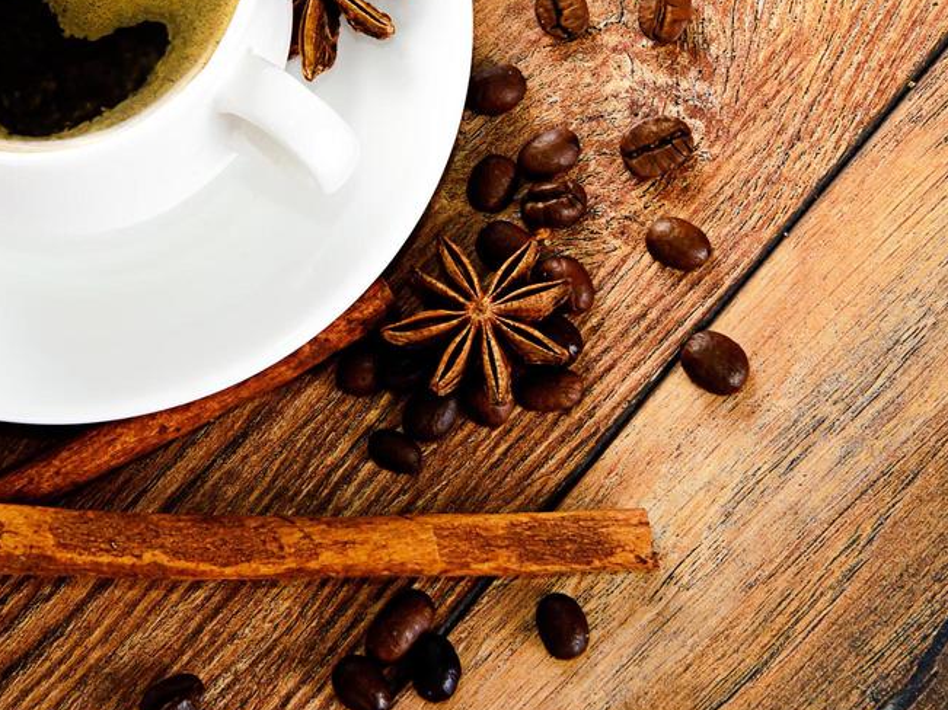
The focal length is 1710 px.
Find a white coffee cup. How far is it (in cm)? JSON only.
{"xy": [144, 137], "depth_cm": 27.4}
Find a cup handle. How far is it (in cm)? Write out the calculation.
Position in the image: (291, 120)
Endpoints: (236, 72), (354, 172)
Span in pixels = √((354 − 236)² + (172 − 72)²) = 155 px
Physical span ≈ 2.5 cm
Distance = focal length × physical span ÷ span in pixels = 1710 × 2.5 ÷ 155 = 27.6 cm
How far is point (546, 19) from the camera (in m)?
0.35
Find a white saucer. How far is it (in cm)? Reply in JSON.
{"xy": [96, 287], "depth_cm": 30.6}
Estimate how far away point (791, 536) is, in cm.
35.6
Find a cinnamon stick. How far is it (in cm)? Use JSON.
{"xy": [178, 539], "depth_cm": 33.3}
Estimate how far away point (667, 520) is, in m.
0.36
